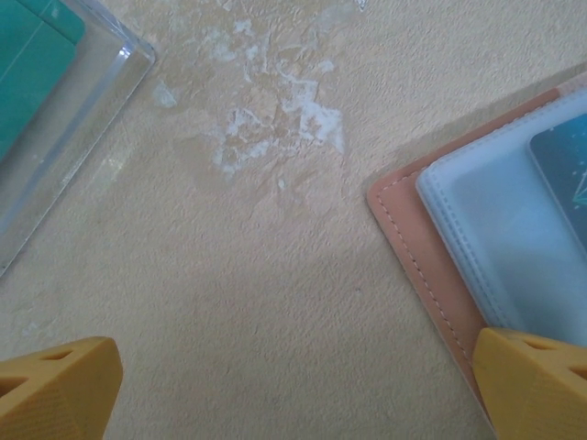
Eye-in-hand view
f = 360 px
In this photo, does pixel (259,48) lie less than 60 millimeters from the point the shot was taken from?
Nope.
In this photo, does pixel (475,55) lie less than 300 millimeters from the point the shot was taken from?
Yep.
In this photo, does pixel (21,381) lie less than 100 millimeters from the point the shot was taken from?
Yep.
